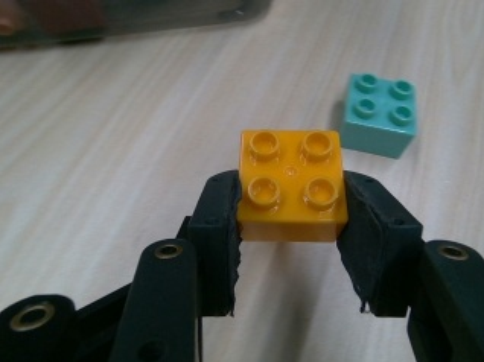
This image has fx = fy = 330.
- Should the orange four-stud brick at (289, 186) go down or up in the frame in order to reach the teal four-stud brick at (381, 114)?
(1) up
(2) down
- 1
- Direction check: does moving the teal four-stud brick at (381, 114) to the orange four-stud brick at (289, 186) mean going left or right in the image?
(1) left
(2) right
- 1
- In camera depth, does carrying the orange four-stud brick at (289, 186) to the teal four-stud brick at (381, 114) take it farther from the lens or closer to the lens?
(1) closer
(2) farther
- 2
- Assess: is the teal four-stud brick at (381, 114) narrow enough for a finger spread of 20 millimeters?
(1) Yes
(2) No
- 2
